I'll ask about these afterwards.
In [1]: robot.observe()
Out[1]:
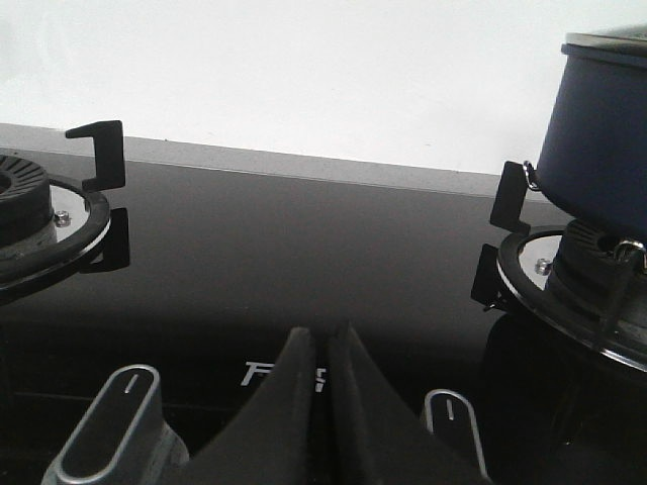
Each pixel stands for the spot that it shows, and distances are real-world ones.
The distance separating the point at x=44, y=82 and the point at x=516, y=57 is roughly 49.1 cm.
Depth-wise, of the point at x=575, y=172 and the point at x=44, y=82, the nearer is the point at x=575, y=172.
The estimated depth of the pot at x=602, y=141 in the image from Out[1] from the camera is 25.1 cm.
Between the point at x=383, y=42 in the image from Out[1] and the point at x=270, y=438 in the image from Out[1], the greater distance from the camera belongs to the point at x=383, y=42 in the image from Out[1].
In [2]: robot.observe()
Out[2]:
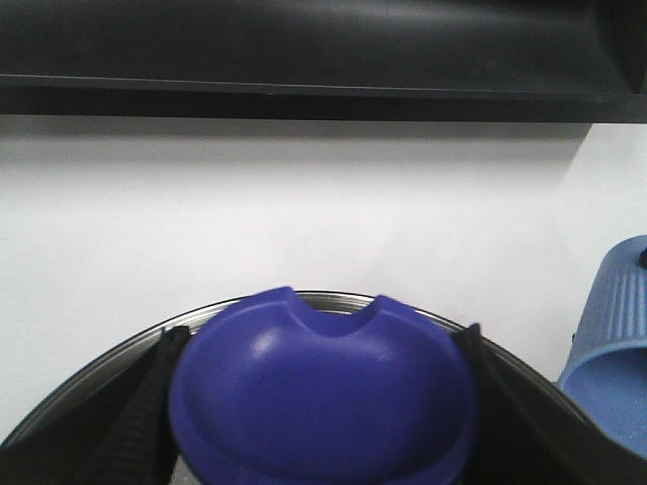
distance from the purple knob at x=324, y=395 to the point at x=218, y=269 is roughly 33.6 cm
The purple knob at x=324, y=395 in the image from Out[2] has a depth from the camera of 9.8 cm.
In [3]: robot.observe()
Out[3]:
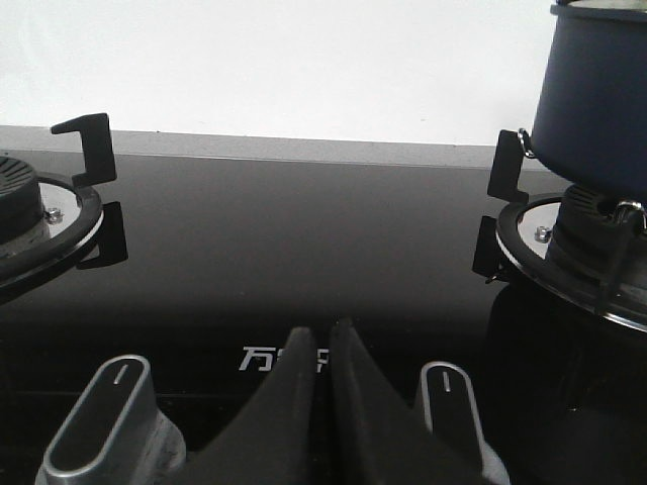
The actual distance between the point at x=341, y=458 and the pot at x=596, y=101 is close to 23.1 cm.
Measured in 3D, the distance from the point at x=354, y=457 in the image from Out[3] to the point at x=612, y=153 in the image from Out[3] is 22.9 cm.
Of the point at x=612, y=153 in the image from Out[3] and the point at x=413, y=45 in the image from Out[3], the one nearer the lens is the point at x=612, y=153 in the image from Out[3].
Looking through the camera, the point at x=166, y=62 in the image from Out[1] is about 52.1 cm away.
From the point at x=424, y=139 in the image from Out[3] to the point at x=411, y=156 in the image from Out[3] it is 5.5 cm.
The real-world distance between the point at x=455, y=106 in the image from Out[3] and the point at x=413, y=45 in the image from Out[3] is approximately 7.9 cm.
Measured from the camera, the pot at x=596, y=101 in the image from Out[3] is 24.3 cm away.
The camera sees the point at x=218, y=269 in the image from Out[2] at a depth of 42.2 cm.
